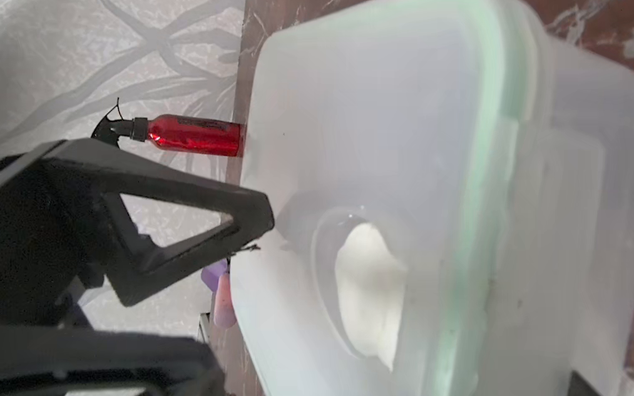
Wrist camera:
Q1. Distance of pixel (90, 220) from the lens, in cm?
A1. 17.8 centimetres

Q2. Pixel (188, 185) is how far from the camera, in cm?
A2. 16.4 centimetres

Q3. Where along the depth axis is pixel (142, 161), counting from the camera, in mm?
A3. 172 millimetres

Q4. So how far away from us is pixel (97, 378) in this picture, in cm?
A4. 11.1 centimetres

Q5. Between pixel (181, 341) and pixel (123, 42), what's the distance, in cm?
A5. 71.3 centimetres

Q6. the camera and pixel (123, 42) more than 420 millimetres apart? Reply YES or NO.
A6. YES

